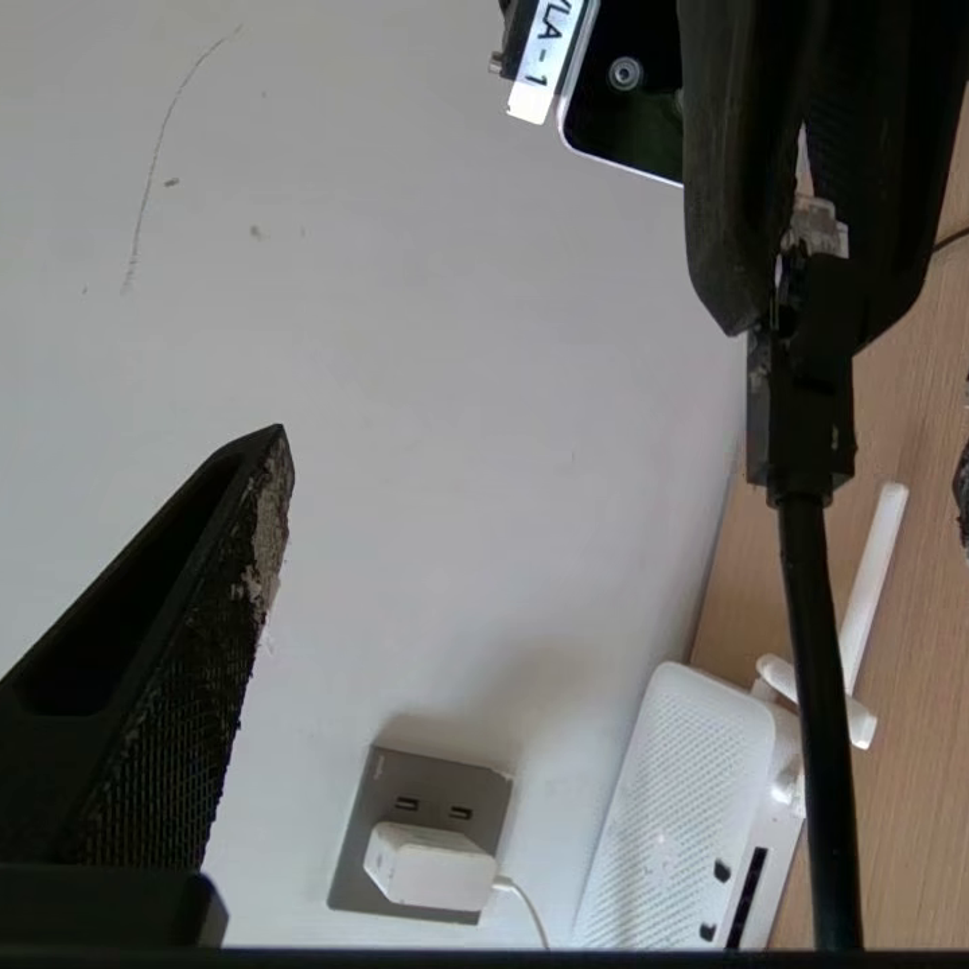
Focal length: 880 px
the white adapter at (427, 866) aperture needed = 3.9 cm
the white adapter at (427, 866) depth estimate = 45.7 cm
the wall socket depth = 49.5 cm
